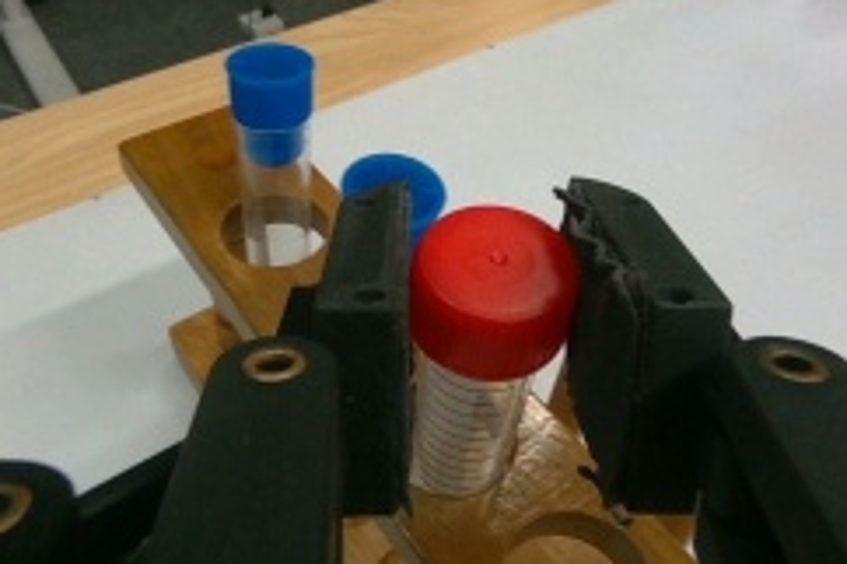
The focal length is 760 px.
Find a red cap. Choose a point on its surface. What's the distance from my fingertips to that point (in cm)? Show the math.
Where the fingertips would meet: at (481, 272), depth ~ 11.4 cm
Red cap: at (491, 264), depth ~ 9.0 cm
Ahead = object depth - fingertip depth = 9.0 - 11.4 = -2.4 cm
Right of the fingertips ~ -0.1 cm
Down from the fingertips ~ -0.2 cm
Straight-line distance = sqrt(ahead**2 + right**2 + down**2) = sqrt((-2.4)**2 + (-0.1)**2 + (-0.2)**2) = 2.4 cm
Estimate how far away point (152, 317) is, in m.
0.25
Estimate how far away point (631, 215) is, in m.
0.09
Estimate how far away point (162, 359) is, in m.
0.24
